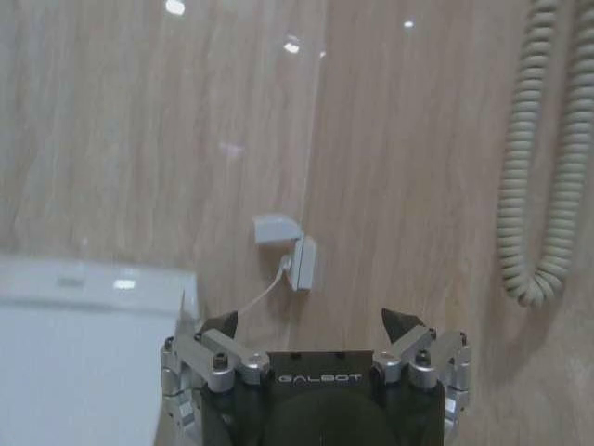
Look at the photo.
Question: For this image, determine the depth of the surface at (109,84).
(1) 26.6 inches (2) 14.5 inches (3) 48.9 inches (4) 7.9 inches
Answer: 1

Question: What's the camera depth reading for the surface at (220,69)?
(1) 41.0 inches (2) 28.5 inches (3) 59.0 inches
Answer: 2

Question: How far do you reckon the surface at (172,70) is from the surface at (220,69)?
(1) 1.0 inches (2) 4.4 inches (3) 2.1 inches
Answer: 2

Question: Depth of the surface at (118,126) from the viewer?
(1) 27.1 inches (2) 17.2 inches
Answer: 1

Question: Can you tell how far the surface at (83,49) is from the camera?
(1) 10.2 inches (2) 41.7 inches (3) 26.0 inches (4) 16.3 inches
Answer: 3

Question: is the camera less than 50 inches away from the surface at (28,200)
(1) Yes (2) No
Answer: 1

